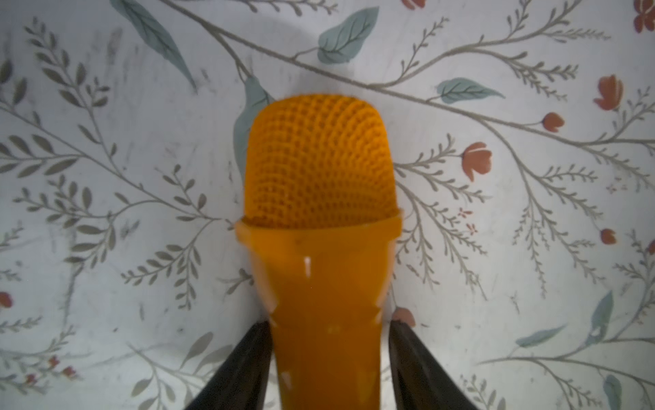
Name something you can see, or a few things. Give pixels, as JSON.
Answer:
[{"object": "microphone", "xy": [318, 171]}]

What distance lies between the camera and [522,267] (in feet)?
0.362

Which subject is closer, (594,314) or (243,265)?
(243,265)

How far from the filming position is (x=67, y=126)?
8.6cm

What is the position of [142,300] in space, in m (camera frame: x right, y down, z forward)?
(-0.074, 0.036, 0.092)

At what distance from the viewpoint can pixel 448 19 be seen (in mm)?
99

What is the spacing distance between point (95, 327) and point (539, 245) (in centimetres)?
19.8

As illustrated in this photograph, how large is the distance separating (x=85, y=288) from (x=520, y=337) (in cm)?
19.3

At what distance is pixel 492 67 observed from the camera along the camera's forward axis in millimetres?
103

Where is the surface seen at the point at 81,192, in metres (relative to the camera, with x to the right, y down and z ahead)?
(-0.094, -0.004, 0.087)

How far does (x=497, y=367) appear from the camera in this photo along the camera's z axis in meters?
0.112

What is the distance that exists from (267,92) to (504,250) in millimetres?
126

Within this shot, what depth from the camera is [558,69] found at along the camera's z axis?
10.6cm

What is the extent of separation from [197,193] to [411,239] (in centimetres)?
9.3

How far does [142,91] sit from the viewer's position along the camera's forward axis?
88 mm

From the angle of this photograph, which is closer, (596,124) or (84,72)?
(84,72)

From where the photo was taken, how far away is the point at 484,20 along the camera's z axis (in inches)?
3.99
